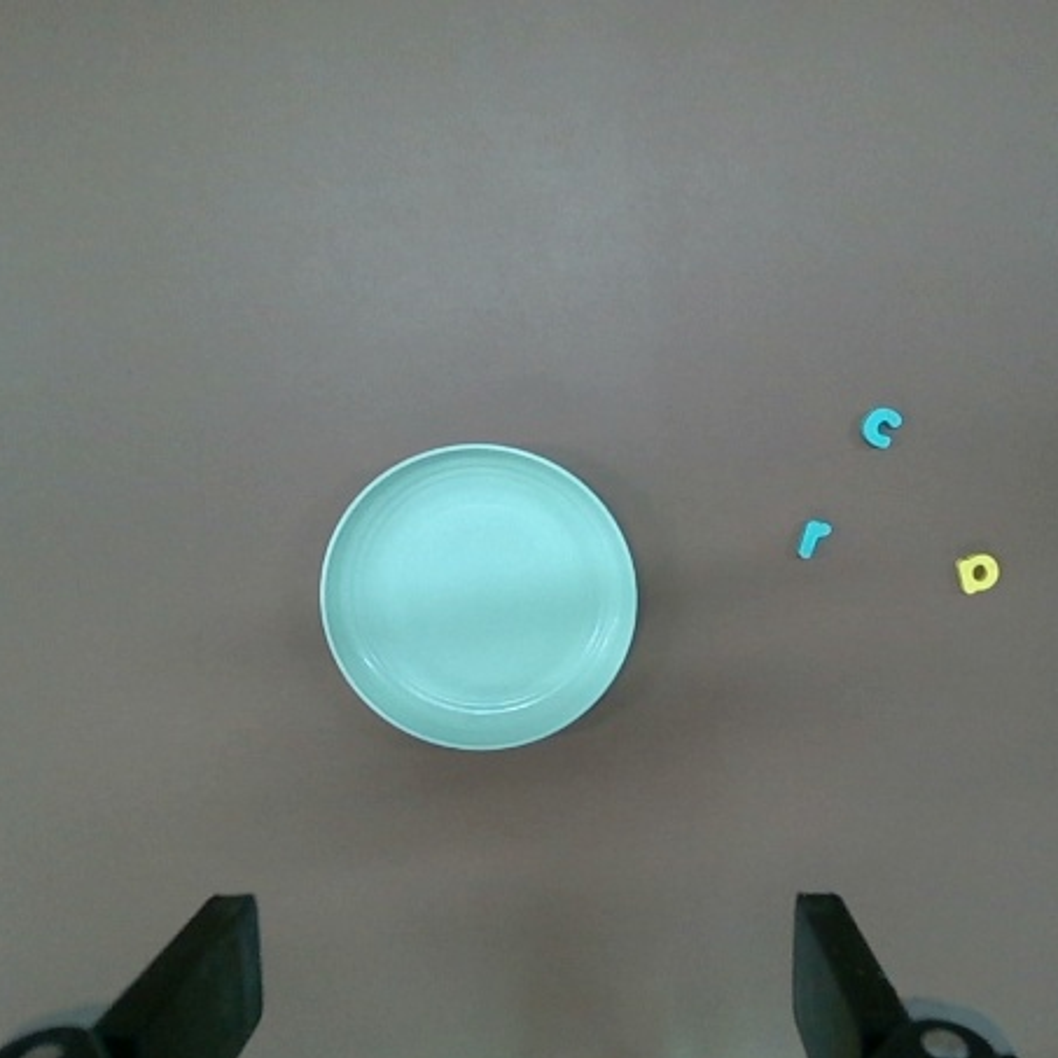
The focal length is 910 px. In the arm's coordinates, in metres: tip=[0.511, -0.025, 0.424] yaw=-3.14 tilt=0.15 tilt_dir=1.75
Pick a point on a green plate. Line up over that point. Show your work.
Green plate: pixel (477, 582)
Spot straight below the gripper: (551, 512)
Offset right in the image ≈ -0.048 m
Offset up in the image ≈ -0.045 m
Image right, in the arm's axes = (cos(yaw), sin(yaw)) = (cos(-3.14), sin(-3.14)) = (-1.000, -0.002)
Image up, in the arm's axes = (-sin(yaw), cos(yaw)) = (0.002, -1.000)
Move = offset right × image right + offset up × image up = -0.048 × (-1.000, -0.002) + (-0.045) × (0.002, -1.000) = (0.048, 0.045) m
Target = tip + move = (0.511, -0.025) + (0.048, 0.045) = (0.559, 0.020) m
Distance to move = √(0.048² + 0.045²) = 0.066 m
Lined up before the move (within 0.02 m)? 0.066 ≥ 0.02, so no
